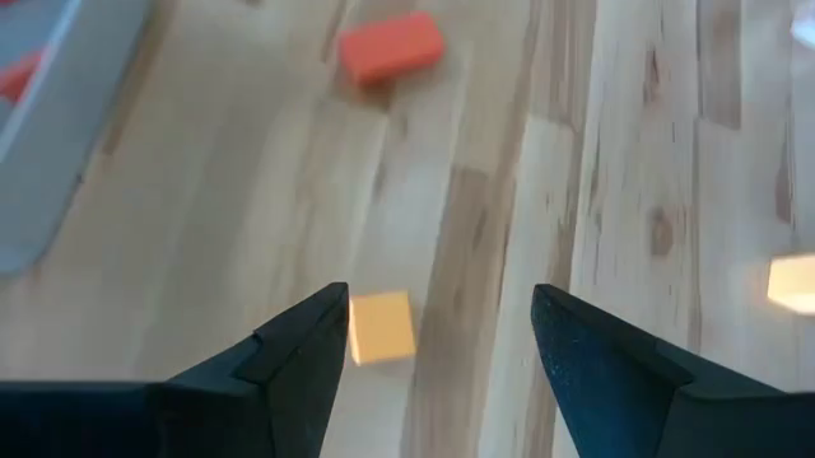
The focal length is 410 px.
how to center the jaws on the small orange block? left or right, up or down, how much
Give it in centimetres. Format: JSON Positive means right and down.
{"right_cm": -2.4, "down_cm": 5.2}
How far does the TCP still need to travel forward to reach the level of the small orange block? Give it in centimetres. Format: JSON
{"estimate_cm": 7.0}
